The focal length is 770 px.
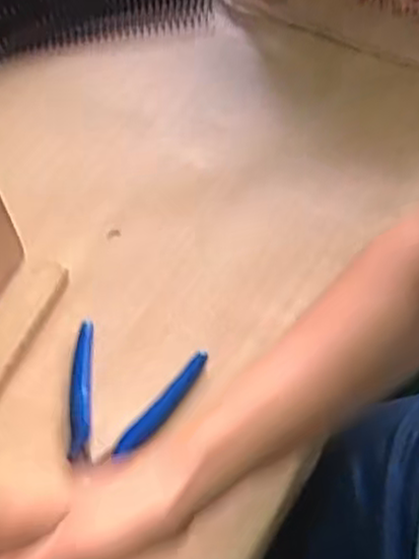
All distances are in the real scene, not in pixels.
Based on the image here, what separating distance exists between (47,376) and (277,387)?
179mm

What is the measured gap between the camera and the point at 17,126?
610 millimetres

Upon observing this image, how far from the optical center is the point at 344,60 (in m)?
0.68

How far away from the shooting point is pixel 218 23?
2.359 feet

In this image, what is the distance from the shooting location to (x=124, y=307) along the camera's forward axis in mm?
520

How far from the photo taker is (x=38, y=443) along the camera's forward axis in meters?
0.46

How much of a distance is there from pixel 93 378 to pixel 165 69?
1.007 feet

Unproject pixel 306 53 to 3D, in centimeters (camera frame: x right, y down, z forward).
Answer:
(8.4, -19.1, 69.2)

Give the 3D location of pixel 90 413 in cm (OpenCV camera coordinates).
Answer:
(-7.2, 8.3, 46.5)

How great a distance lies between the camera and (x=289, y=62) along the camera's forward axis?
2.252 feet

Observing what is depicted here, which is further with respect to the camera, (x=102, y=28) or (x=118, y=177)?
(x=102, y=28)

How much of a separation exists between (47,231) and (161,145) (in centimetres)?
12.3

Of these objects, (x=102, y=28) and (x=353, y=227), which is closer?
(x=353, y=227)

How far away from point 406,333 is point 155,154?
11.05 inches

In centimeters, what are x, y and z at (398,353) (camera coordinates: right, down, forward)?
(10.1, 4.0, 40.5)

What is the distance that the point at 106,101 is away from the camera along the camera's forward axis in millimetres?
644

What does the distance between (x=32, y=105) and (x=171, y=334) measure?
23.9 centimetres

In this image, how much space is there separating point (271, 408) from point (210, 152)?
29.6cm

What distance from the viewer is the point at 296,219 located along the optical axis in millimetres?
573

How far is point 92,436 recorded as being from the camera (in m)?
0.46
